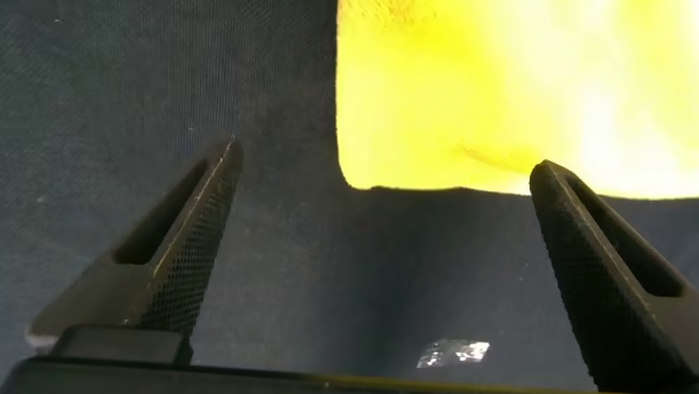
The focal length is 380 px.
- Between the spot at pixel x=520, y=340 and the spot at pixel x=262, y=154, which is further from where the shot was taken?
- the spot at pixel x=520, y=340
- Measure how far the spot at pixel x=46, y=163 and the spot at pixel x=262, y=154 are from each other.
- 9.6cm
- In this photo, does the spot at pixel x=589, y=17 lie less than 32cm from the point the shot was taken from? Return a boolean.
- true
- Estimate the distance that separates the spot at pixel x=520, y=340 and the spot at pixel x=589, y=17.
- 23.8cm
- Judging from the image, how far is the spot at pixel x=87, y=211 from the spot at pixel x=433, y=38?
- 18.5cm
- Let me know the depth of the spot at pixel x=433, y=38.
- 17.3cm
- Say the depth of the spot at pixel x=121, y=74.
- 16.0cm
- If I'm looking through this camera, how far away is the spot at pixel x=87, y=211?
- 18.6cm
